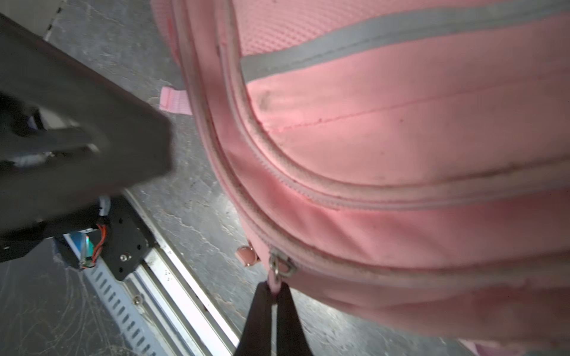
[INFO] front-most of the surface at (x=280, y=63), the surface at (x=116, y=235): The surface at (x=280, y=63)
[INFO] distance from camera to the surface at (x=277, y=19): 67 millimetres
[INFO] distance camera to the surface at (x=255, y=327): 66 millimetres
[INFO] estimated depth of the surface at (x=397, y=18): 62 millimetres
